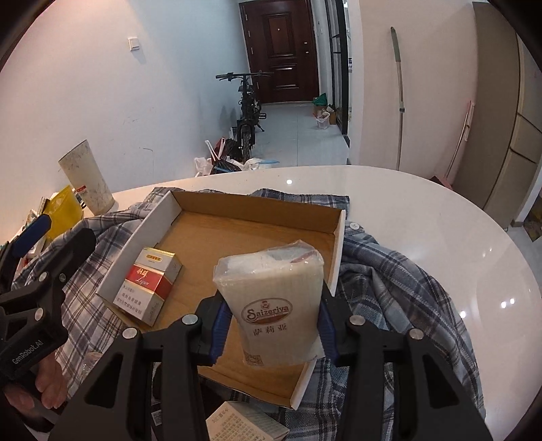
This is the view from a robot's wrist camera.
Find the distance between the white round table at x=423, y=220 and the camera.
About 24.5 centimetres.
Any idea how far the surface at x=381, y=204 is from the white round table at x=423, y=220?
Around 7.2 centimetres, point to point.
How far would I have to move to get from the surface at x=444, y=187 to the surface at x=423, y=173 in a straight line?
Close to 131.3 centimetres.
how far away is the surface at x=106, y=307 from the surface at x=363, y=229
approx 35.7 centimetres
